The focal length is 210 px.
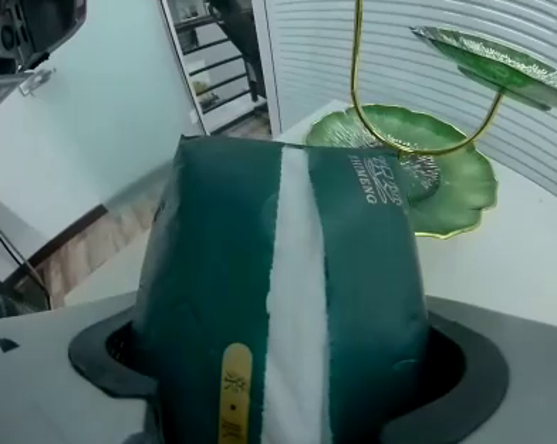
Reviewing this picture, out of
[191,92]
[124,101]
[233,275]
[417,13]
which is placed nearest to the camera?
[233,275]

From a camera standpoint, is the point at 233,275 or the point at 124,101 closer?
the point at 233,275

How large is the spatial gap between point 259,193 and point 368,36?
51.1cm

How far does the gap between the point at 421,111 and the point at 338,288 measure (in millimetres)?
510

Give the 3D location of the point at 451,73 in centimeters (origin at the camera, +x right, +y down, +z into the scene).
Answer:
(34.2, -27.2, 28.6)

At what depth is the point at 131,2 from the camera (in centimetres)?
61.6

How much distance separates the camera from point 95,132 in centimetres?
93.8

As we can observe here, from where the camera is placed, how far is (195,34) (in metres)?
1.120

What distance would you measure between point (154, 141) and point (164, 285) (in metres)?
1.496

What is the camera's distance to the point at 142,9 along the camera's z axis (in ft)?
2.223

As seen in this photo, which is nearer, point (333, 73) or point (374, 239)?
point (374, 239)

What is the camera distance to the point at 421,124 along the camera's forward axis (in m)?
0.278

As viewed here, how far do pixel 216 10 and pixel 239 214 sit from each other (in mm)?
1642

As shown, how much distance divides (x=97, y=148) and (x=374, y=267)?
1508mm

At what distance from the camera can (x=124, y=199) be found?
130.4cm

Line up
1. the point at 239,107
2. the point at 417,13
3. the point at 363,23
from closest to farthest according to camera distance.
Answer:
the point at 417,13 < the point at 363,23 < the point at 239,107

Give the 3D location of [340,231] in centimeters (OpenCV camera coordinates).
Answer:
(2.3, 0.4, 7.8)

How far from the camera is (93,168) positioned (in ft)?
3.406

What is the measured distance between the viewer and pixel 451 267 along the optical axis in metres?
0.193

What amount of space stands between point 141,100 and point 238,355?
1452mm

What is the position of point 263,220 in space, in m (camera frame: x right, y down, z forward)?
(-0.005, 0.000, 0.077)

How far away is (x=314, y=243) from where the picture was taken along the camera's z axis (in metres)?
0.076

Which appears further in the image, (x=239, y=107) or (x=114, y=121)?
(x=239, y=107)
